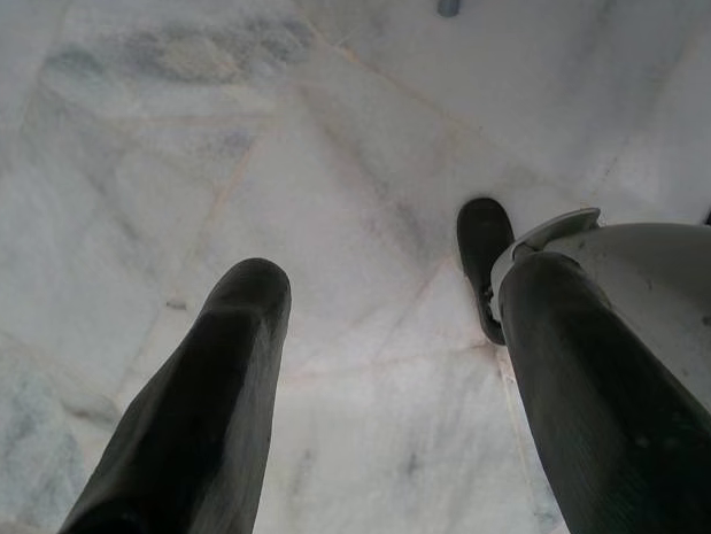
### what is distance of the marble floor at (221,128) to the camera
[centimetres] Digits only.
61.9

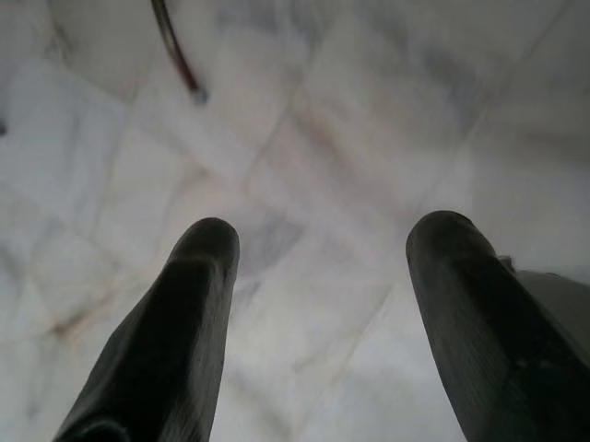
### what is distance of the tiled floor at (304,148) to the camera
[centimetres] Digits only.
62.3

